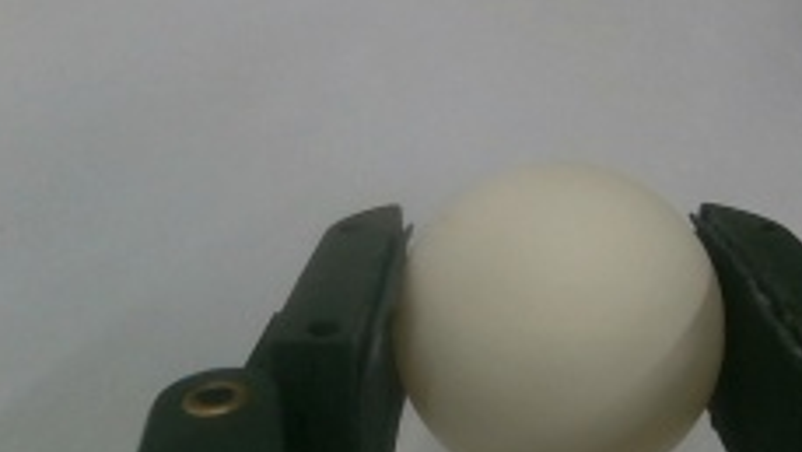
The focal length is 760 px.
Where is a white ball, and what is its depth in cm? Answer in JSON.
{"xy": [558, 324], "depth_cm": 7.0}
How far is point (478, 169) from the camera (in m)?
0.20
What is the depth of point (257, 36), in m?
0.21
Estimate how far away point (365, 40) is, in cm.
22.0
